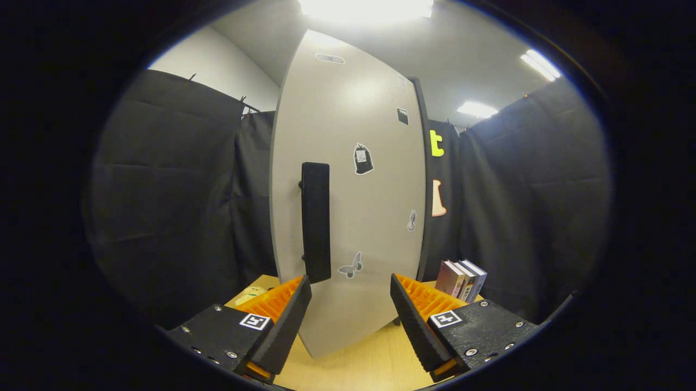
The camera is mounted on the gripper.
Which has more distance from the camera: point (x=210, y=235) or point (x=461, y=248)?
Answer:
point (x=461, y=248)
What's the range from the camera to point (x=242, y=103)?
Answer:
88.2 centimeters
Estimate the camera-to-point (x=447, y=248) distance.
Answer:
116.0 centimeters
